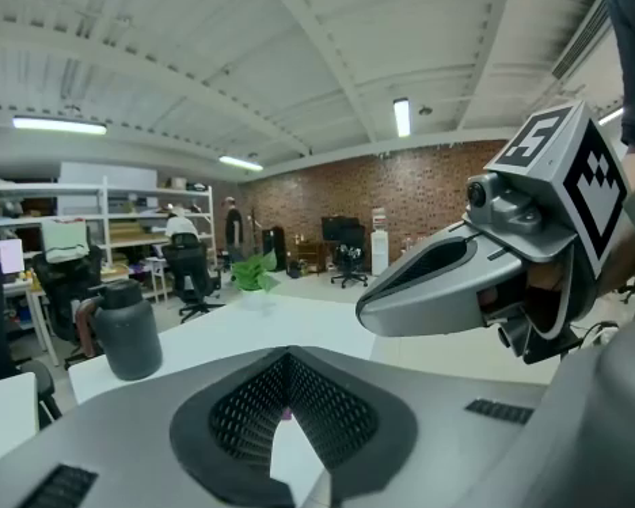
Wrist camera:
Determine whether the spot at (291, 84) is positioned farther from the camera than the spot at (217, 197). No
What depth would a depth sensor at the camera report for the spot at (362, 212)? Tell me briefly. Its depth is about 434cm.
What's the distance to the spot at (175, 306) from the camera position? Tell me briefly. 257cm from the camera.
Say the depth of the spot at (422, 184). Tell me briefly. I'd estimate 386cm.
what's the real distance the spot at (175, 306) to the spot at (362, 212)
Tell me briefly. Roughly 392cm in a straight line.
